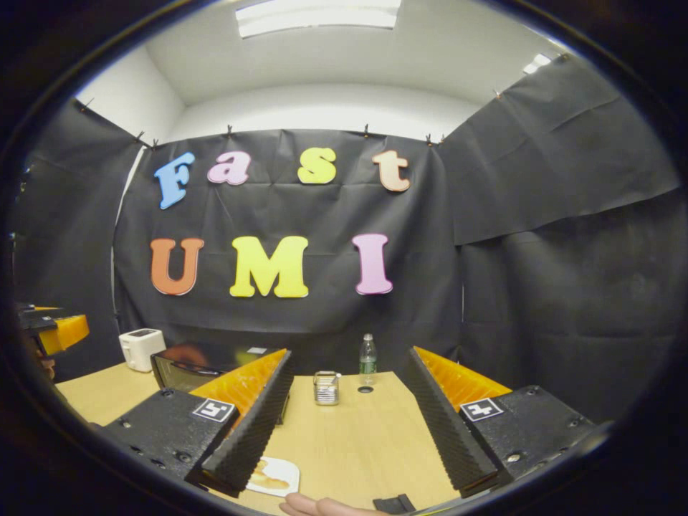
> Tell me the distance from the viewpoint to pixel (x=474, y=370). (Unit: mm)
801 millimeters
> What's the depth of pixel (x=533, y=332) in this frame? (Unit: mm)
561 millimeters
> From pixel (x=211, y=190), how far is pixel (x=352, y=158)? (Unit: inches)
31.4 inches
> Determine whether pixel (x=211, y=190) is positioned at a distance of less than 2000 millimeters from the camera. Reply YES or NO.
YES
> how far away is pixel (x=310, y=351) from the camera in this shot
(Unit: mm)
940 millimeters
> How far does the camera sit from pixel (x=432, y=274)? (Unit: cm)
103.5 centimeters
